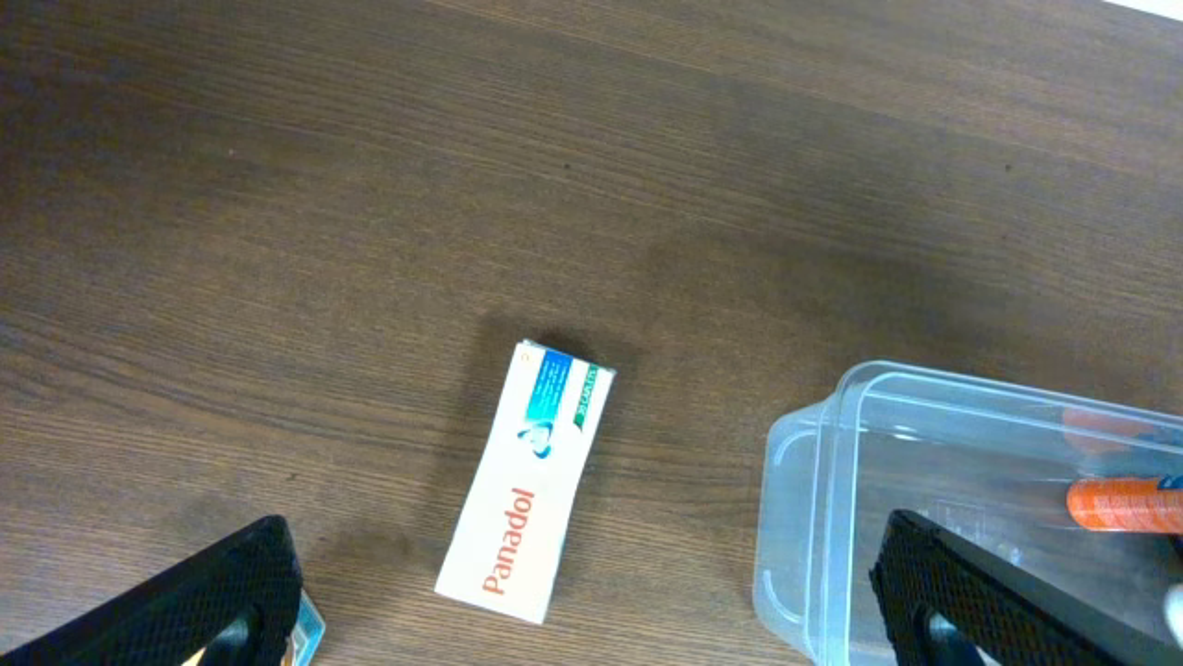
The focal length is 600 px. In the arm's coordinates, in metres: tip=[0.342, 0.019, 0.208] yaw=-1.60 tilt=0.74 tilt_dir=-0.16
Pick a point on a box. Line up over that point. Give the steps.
Box: at (500, 570)
Going straight down, the gripper lands at: (538, 517)
Gap right in the image ≈ -0.016 m
Gap up in the image ≈ -0.023 m
Image right, in the arm's axes = (cos(yaw), sin(yaw)) = (cos(-1.60), sin(-1.60)) = (-0.029, -1.000)
Image up, in the arm's axes = (-sin(yaw), cos(yaw)) = (1.000, -0.029)
Move = gap right × image right + gap up × image up = -0.016 × (-0.029, -1.000) + (-0.023) × (1.000, -0.029) = (-0.023, 0.017) m
Target = tip + move = (0.342, 0.019) + (-0.023, 0.017) = (0.319, 0.036) m
Length of the move = √((-0.023)² + 0.017²) = 0.029 m
Lined up already (within 0.02 m)? 0.029 ≥ 0.02, so no
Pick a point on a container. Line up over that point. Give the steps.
Container: at (967, 450)
Going straight down, the gripper lands at: (538, 517)
Gap right in the image ≈ 0.248 m
Gap up in the image ≈ 0.038 m
Image right, in the arm's axes = (cos(yaw), sin(yaw)) = (cos(-1.60), sin(-1.60)) = (-0.029, -1.000)
Image up, in the arm's axes = (-sin(yaw), cos(yaw)) = (1.000, -0.029)
Move = gap right × image right + gap up × image up = 0.248 × (-0.029, -1.000) + 0.038 × (1.000, -0.029) = (0.031, -0.249) m
Target = tip + move = (0.342, 0.019) + (0.031, -0.249) = (0.373, -0.230) m
Length of the move = √(0.031² + (-0.249)²) = 0.251 m
Lined up already (within 0.02 m)? 0.251 ≥ 0.02, so no
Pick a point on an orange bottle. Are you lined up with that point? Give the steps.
Orange bottle: at (1115, 505)
Going straight down, the gripper lands at: (538, 517)
Gap right in the image ≈ 0.302 m
Gap up in the image ≈ 0.008 m
Image right, in the arm's axes = (cos(yaw), sin(yaw)) = (cos(-1.60), sin(-1.60)) = (-0.029, -1.000)
Image up, in the arm's axes = (-sin(yaw), cos(yaw)) = (1.000, -0.029)
Move = gap right × image right + gap up × image up = 0.302 × (-0.029, -1.000) + 0.008 × (1.000, -0.029) = (-0.001, -0.302) m
Target = tip + move = (0.342, 0.019) + (-0.001, -0.302) = (0.341, -0.283) m
Length of the move = √((-0.001)² + (-0.302)²) = 0.302 m
Lined up (within 0.02 m)? 0.302 ≥ 0.02, so no
